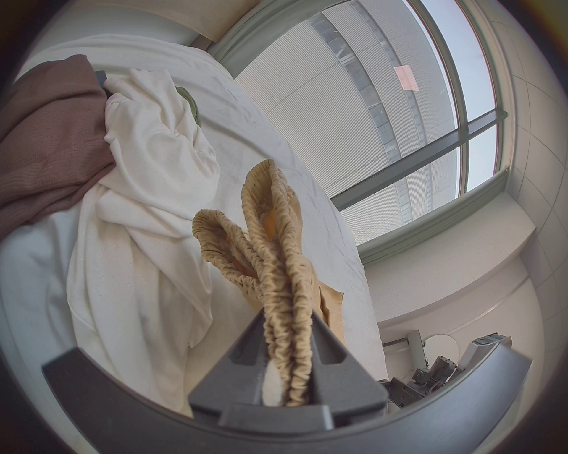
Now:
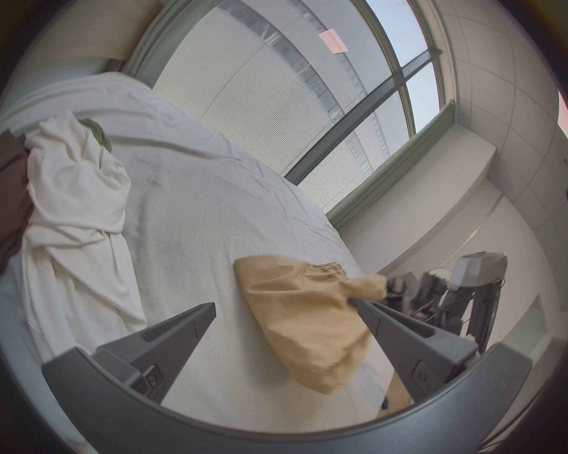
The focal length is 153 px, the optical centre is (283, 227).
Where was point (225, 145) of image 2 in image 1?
[290, 156]
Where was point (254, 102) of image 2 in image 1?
[324, 122]
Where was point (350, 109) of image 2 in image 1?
[409, 152]
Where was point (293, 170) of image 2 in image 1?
[340, 196]
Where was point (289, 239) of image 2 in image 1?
[329, 266]
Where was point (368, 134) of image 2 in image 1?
[421, 181]
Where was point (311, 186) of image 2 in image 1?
[350, 214]
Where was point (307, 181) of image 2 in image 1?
[349, 210]
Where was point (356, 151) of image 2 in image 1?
[404, 195]
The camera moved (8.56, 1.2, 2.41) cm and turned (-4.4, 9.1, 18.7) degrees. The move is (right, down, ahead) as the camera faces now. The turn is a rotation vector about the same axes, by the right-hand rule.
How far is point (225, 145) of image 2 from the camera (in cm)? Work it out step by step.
Same point in image 1: (290, 156)
Lens distortion: too large to triangulate
Estimated depth ≈ 72.3 cm
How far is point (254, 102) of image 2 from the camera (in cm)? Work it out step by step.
Same point in image 1: (324, 122)
Lens distortion: too large to triangulate
Estimated depth ≈ 91.0 cm
